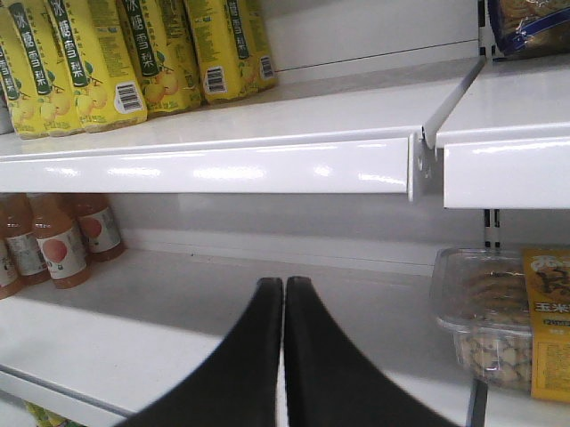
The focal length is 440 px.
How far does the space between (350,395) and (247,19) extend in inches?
21.55

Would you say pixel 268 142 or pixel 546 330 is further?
pixel 546 330

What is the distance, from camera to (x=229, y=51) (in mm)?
508

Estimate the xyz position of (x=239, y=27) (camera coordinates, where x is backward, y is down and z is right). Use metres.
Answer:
(-0.526, -0.210, -0.051)

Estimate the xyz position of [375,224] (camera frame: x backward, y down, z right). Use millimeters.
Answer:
(-644, 35, 138)

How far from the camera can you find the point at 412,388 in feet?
1.481

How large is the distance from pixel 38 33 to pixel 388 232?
0.497m

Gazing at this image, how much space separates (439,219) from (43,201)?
68.8 centimetres

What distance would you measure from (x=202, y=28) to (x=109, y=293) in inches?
20.05

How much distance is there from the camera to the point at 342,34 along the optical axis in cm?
55.9

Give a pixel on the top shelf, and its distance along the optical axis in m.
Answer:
(268, 164), 0.260 m

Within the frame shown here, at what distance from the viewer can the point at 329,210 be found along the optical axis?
0.671 meters

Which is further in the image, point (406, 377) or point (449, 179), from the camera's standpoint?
point (406, 377)

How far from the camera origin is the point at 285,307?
0.097 metres

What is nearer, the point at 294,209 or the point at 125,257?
the point at 294,209

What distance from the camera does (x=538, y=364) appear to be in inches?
14.65

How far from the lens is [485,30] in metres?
0.489

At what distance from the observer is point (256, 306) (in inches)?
3.81
